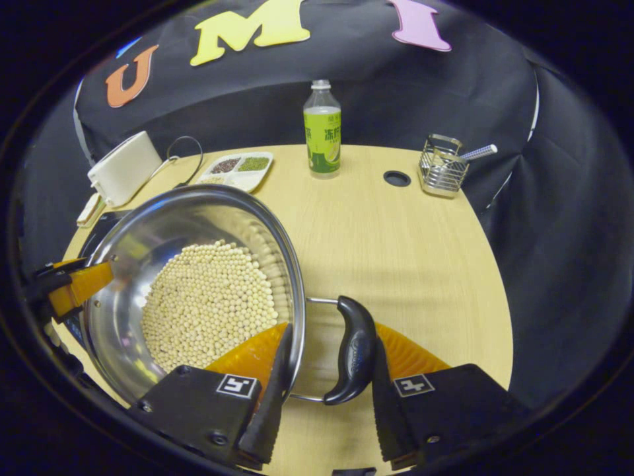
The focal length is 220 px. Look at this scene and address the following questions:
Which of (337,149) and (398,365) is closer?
(398,365)

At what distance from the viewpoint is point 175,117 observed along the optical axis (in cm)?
47.2

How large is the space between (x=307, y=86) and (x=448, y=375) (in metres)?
0.661

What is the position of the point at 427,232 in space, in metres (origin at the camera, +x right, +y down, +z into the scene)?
(0.176, -0.011, 0.304)

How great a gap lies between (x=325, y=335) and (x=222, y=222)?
0.181 m

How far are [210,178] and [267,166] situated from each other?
134 mm

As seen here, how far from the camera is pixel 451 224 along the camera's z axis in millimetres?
310

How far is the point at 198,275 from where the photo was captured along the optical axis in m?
0.215

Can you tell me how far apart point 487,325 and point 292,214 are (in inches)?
14.00

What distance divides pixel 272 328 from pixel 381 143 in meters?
0.638

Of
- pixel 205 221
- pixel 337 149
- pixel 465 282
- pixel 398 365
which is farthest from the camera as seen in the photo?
pixel 337 149

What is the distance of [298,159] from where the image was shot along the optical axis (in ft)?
1.512

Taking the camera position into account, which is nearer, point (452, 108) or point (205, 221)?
point (205, 221)

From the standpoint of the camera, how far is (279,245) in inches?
5.69

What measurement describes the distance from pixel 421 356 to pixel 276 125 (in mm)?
663

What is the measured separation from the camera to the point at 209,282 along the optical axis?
209 mm

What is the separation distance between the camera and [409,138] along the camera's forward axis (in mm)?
541

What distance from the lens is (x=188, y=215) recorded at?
0.685 feet

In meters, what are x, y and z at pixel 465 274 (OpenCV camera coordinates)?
(0.215, 0.058, 0.248)

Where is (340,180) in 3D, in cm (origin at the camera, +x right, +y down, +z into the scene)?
(4.6, -13.0, 40.2)

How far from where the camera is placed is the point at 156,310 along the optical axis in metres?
0.186

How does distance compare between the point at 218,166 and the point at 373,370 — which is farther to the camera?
the point at 218,166

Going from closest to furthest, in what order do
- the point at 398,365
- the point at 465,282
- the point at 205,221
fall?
the point at 398,365 → the point at 205,221 → the point at 465,282
